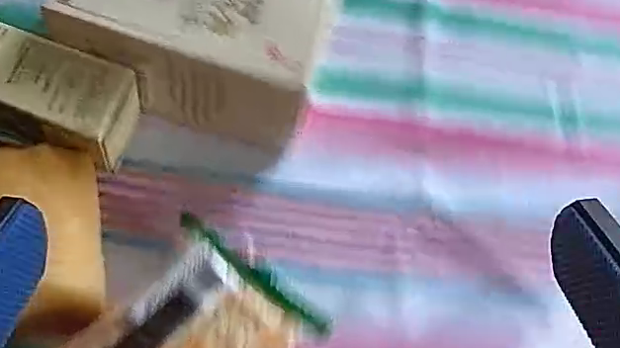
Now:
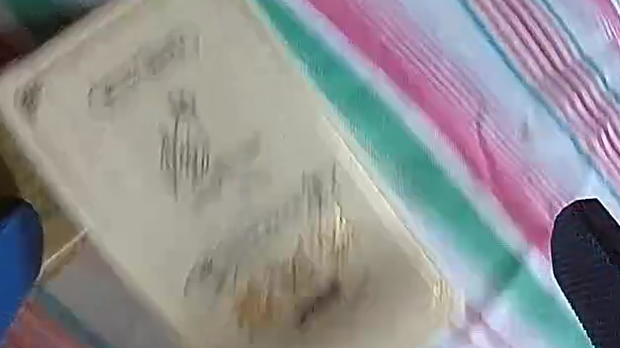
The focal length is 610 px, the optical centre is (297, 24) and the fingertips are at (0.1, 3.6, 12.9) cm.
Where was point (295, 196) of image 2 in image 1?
out of view
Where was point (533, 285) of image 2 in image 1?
[441, 9]
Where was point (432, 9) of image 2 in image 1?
out of view
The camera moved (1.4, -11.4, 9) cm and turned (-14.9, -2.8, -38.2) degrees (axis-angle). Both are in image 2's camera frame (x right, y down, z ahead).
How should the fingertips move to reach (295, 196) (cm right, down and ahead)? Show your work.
In image 1: out of view, so can't triangulate
Depth by eye ≈ 11.1 cm
Right of the camera = (x - centre x) × depth / focal length = (295 - 297) × 11.1 / 610 = 0.0 cm
Down from the camera = (y - centre y) × depth / focal length = (196 - 24) × 11.1 / 610 = 3.1 cm
From the fingertips = (right, down, depth) - fingertips = (0.0, 3.1, 11.1) - (0.1, 3.6, 12.9) = (-0.1, -0.5, -1.8) cm
If I closed now, would that point be between the fingertips? yes
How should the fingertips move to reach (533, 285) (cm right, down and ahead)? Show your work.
In image 1: (441, 9)
Lens distortion: too large to triangulate
Depth by eye ≈ 18.3 cm
Right of the camera ≈ 8.0 cm
Down from the camera ≈ 8.9 cm
From the fingertips = (right, down, depth) - fingertips = (8.0, 8.9, 18.3) - (0.1, 3.6, 12.9) = (7.9, 5.3, 5.4) cm
If I closed now, would that point be between the fingertips? no
